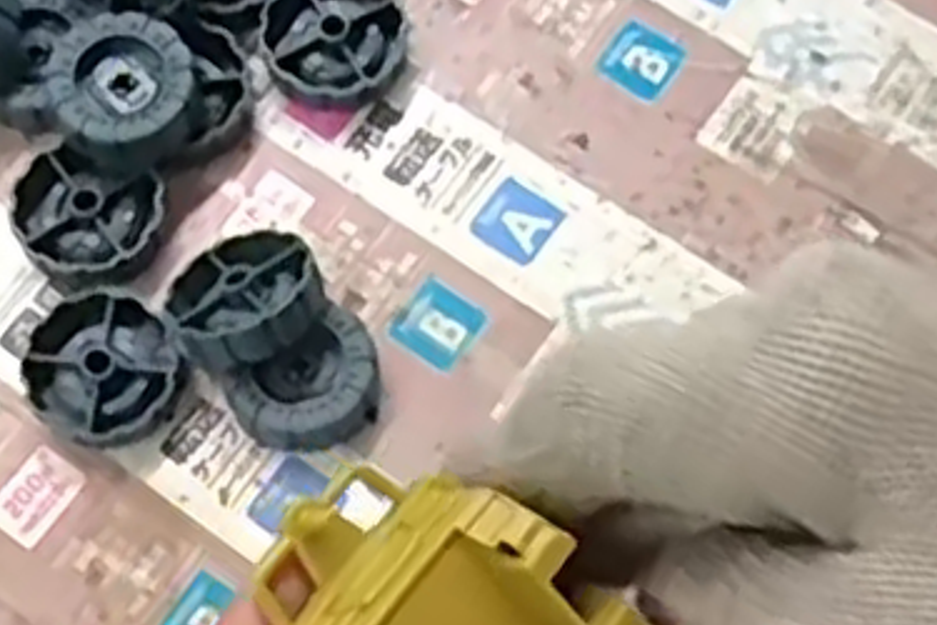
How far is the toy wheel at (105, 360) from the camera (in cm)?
36.4
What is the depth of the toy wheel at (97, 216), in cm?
37.6
